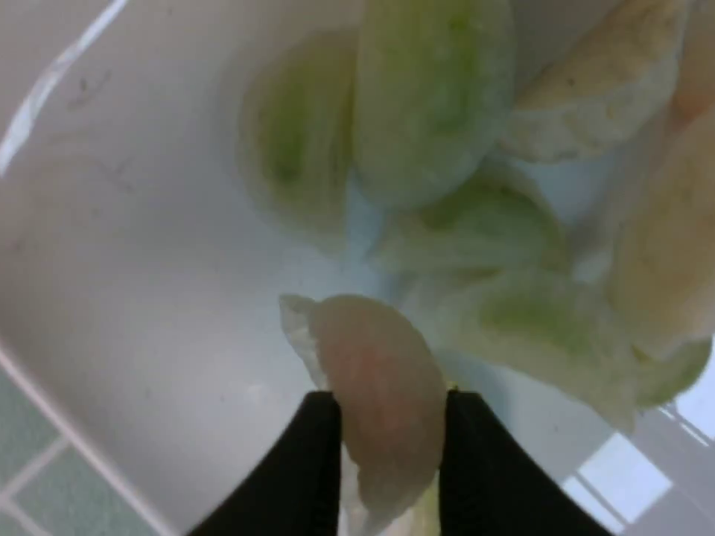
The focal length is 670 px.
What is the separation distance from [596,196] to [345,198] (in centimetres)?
6.2

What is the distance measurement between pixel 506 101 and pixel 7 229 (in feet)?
0.355

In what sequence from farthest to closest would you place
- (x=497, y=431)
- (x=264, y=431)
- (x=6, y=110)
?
(x=264, y=431), (x=6, y=110), (x=497, y=431)

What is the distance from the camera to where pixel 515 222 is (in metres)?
0.149

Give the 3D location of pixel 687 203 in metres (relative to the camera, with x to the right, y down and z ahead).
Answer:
(0.061, -0.012, 0.124)

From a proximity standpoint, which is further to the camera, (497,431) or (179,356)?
(179,356)

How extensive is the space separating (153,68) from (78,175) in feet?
0.089

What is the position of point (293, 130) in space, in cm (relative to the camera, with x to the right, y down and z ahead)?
(-1.4, -2.9, 14.2)

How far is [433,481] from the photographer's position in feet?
0.371

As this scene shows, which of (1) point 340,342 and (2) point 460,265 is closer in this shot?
(1) point 340,342

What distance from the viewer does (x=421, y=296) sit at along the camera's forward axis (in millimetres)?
157

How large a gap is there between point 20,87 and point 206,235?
0.045 meters

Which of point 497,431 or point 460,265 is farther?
point 460,265

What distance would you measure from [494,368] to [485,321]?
21mm

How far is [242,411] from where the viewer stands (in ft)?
0.515

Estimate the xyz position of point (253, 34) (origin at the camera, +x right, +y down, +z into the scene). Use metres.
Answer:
(-0.021, -0.048, 0.141)

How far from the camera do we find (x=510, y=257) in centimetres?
15.0

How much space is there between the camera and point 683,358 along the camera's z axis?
152 mm

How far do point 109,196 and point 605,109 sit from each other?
0.106 meters

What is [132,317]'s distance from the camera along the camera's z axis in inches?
5.86

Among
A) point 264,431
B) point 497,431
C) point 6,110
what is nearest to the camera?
point 497,431

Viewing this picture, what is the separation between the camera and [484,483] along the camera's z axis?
0.084 metres

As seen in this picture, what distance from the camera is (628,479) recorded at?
0.176m
